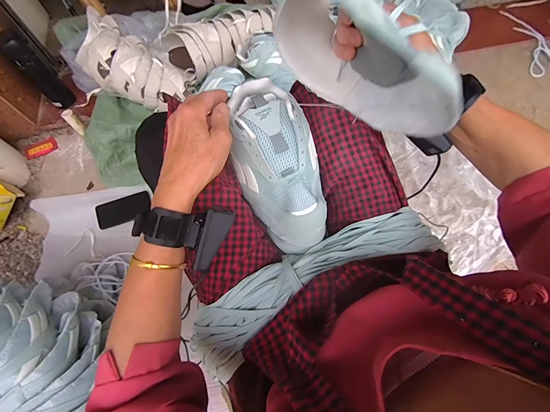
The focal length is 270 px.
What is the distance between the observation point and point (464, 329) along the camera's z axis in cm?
20.5

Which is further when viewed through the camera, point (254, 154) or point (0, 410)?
point (0, 410)

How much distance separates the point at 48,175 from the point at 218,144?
0.84 m

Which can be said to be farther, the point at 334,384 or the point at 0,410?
the point at 0,410

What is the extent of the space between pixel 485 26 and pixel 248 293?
1.30m

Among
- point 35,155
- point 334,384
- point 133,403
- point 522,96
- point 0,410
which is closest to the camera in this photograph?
point 334,384

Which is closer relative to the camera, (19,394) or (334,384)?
(334,384)

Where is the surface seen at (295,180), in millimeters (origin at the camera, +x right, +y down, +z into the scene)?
(26, -33, 353)

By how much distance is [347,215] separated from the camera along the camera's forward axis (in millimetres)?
402

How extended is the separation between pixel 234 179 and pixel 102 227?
0.62 m

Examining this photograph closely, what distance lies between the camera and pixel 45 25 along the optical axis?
99.1 centimetres

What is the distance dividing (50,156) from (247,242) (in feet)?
2.76

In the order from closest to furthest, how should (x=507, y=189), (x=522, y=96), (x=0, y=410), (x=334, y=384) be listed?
(x=334, y=384) → (x=507, y=189) → (x=0, y=410) → (x=522, y=96)

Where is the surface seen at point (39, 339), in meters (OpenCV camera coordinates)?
(-0.377, 0.214, 0.437)

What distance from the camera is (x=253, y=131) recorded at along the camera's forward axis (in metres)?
0.34

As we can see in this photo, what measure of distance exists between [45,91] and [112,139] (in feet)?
0.83

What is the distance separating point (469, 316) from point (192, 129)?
0.29 metres

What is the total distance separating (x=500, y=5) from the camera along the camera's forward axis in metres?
1.03

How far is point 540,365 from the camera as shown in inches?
6.41

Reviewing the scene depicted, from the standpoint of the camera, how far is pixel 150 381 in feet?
0.79

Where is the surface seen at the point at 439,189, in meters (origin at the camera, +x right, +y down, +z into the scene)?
(0.476, -0.048, 0.791)

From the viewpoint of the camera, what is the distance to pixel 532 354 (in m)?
0.17

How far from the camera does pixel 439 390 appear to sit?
0.18 meters
